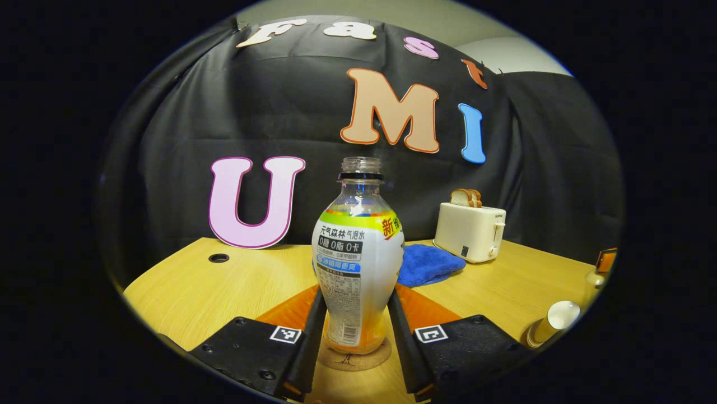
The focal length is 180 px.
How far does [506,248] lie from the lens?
44.5 cm

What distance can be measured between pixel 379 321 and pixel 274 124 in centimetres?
52.7

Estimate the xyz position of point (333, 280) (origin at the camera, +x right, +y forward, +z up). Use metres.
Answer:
(-0.013, 0.093, -0.048)

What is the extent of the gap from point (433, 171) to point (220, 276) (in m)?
0.667

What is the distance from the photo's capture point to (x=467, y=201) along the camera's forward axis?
0.424m

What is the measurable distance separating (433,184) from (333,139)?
0.363 meters

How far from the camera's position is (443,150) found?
54.5 centimetres

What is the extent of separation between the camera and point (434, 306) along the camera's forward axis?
9.1cm

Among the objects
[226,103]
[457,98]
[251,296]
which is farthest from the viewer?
[457,98]

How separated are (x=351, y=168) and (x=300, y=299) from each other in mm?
106

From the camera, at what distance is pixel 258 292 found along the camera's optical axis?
9.16 inches

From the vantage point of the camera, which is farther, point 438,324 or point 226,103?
point 226,103

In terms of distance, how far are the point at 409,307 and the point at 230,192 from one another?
1.665 ft

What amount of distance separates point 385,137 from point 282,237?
42.4 cm

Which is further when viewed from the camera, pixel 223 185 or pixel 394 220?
pixel 223 185

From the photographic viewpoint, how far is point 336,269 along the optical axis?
0.290 feet

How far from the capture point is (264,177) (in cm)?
43.8

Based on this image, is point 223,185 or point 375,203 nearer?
point 375,203

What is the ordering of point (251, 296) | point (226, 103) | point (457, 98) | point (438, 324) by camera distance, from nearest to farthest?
point (438, 324)
point (251, 296)
point (226, 103)
point (457, 98)

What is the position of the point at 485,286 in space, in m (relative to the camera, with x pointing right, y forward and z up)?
(0.252, 0.246, -0.178)

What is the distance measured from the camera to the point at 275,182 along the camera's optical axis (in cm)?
43.4

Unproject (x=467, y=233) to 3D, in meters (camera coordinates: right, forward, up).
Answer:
(0.283, 0.389, -0.079)

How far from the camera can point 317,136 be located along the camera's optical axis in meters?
0.442
